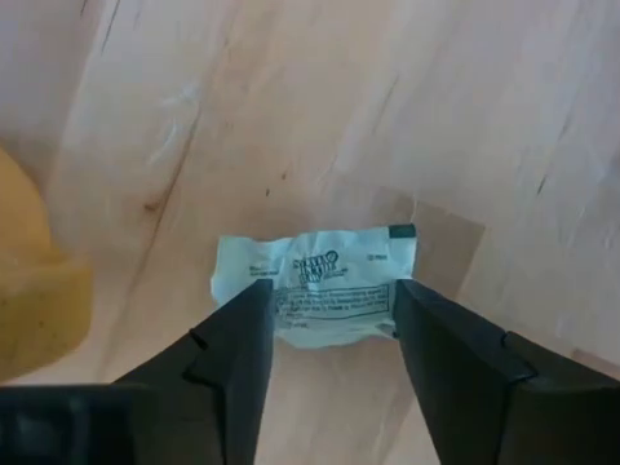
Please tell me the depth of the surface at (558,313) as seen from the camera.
0.104 m
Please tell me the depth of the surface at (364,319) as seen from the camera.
0.110 m
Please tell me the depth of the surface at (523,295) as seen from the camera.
0.106 m
